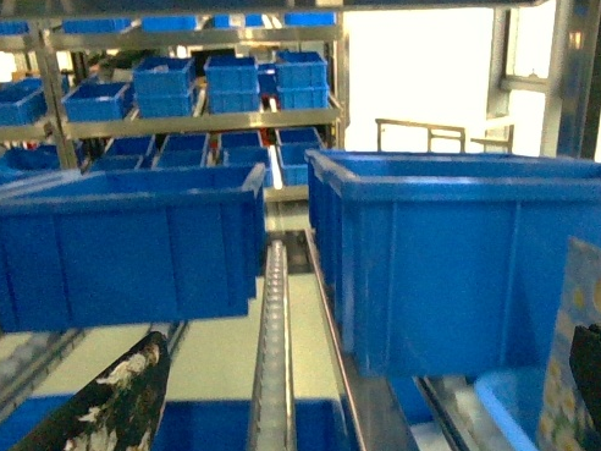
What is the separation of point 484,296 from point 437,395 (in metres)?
0.11

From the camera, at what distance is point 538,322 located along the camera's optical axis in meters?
0.40

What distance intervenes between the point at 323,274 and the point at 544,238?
1.135ft

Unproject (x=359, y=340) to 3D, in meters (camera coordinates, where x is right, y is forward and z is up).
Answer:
(0.050, 0.411, -0.097)

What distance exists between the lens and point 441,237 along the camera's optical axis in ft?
1.27

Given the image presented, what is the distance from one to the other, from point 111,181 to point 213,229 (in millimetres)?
448

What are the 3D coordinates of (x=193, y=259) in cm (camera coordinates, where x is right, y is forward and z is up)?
(-13.3, 62.8, -4.3)

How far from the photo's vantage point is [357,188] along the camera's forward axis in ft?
1.22

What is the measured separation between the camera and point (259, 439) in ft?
1.30

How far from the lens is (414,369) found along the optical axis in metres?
0.41

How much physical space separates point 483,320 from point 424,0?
71.8 cm

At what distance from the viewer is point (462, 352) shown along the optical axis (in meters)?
0.41

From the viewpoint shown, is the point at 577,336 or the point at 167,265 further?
the point at 167,265

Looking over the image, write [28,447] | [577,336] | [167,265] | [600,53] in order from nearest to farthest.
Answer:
[28,447] < [577,336] < [167,265] < [600,53]

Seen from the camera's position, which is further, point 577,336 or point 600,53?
point 600,53

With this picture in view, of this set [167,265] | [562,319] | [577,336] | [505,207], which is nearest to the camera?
[577,336]

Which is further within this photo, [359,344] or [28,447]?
[359,344]

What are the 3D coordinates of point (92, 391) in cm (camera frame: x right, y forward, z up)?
(-3.3, 8.0, -2.7)

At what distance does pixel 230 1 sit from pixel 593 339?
921mm

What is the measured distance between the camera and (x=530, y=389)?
1.283 ft

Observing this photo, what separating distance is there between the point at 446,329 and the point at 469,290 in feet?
0.13

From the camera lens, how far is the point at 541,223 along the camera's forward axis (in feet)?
1.27

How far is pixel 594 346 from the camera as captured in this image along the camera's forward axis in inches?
3.64
